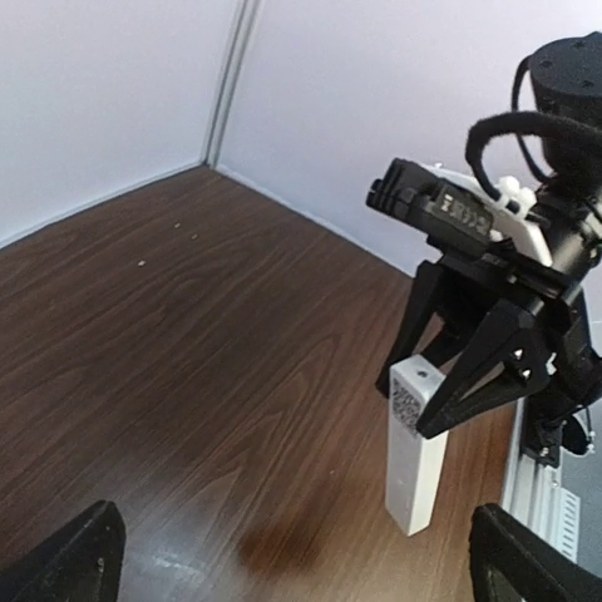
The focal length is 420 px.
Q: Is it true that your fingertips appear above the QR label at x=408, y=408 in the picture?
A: No.
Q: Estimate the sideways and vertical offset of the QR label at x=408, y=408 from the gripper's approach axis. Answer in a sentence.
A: In the tool frame, pointing the fingers straight at the QR label at x=408, y=408 calls for a shift of 60 millimeters to the right and 48 millimeters down.
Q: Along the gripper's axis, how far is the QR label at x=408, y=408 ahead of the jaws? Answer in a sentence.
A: The along-axis distance from the fingertips to the QR label at x=408, y=408 works out to 114 millimeters.
